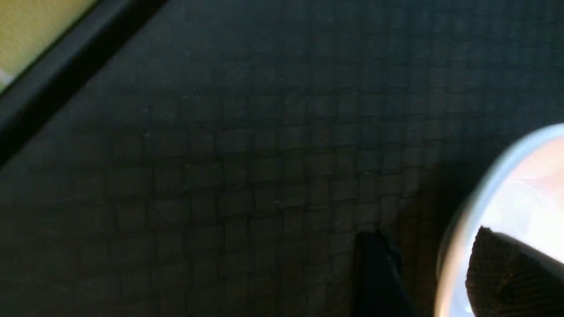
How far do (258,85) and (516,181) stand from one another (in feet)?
0.397

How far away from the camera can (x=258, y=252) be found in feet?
0.454

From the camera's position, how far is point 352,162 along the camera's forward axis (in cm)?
15.0

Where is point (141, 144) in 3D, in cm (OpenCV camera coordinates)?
(-4.2, -0.6, 11.8)

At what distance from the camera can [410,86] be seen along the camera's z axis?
15.7 centimetres

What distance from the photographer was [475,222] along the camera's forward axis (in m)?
0.150

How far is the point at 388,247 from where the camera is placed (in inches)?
4.10

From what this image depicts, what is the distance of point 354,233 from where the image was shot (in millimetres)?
155

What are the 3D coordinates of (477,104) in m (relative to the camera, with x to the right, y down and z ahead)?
(0.084, -0.026, 0.173)

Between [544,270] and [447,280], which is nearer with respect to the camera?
[544,270]

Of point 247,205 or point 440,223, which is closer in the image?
point 247,205

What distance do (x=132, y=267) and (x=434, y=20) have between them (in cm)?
14.2

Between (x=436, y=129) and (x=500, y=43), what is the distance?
0.050 meters

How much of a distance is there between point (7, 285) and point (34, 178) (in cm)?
3.0

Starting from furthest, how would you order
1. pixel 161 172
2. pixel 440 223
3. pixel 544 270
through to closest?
pixel 440 223 → pixel 161 172 → pixel 544 270

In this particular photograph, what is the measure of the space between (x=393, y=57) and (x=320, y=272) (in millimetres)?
86

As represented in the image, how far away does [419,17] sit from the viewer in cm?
15.4

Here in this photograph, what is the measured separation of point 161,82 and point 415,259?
0.409 feet

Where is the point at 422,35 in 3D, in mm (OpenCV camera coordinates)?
(54, -50, 156)

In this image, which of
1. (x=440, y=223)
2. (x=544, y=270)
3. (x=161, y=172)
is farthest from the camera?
(x=440, y=223)

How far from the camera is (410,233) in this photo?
0.549 feet

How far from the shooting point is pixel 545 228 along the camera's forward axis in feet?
0.604

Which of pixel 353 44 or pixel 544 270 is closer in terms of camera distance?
pixel 544 270
